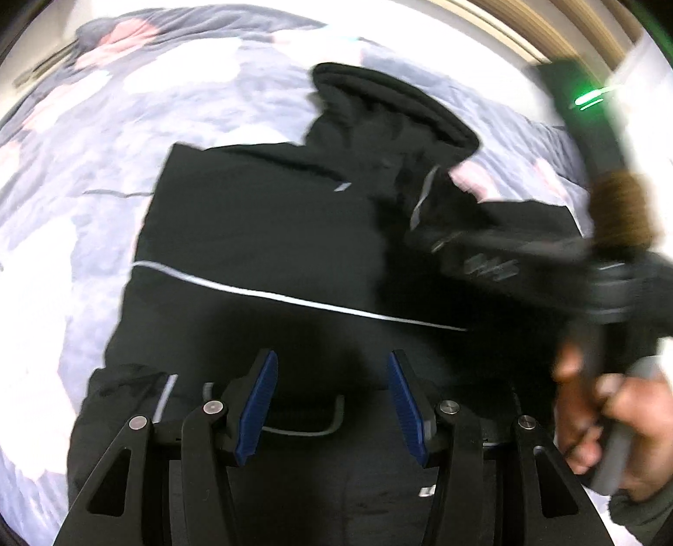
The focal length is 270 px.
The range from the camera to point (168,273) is 7.5 in.
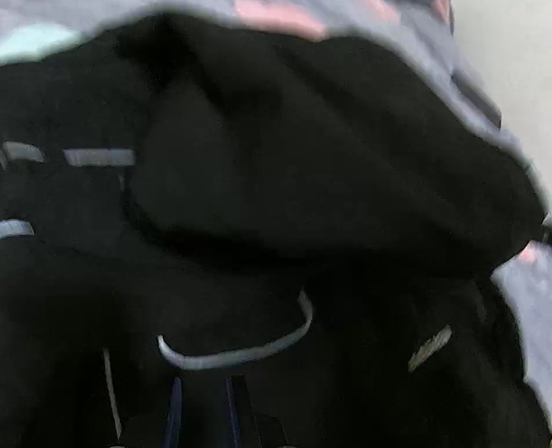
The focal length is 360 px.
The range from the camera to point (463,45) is 33.3 in.
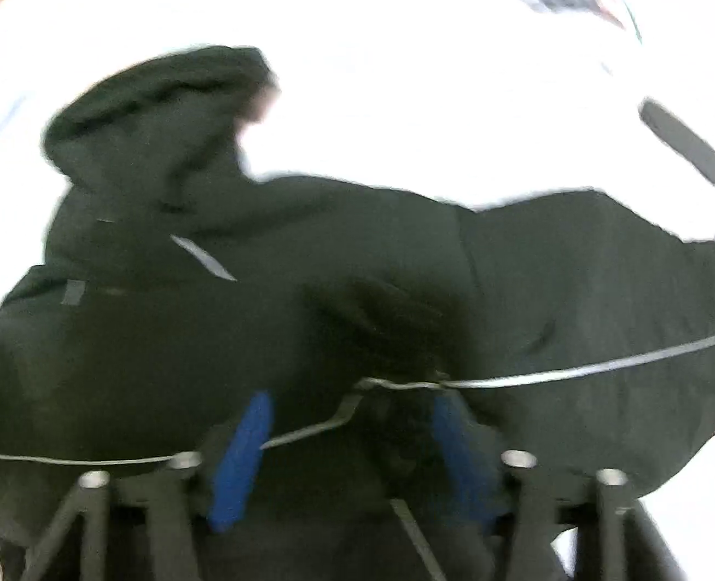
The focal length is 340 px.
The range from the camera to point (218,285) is 8.4 in.
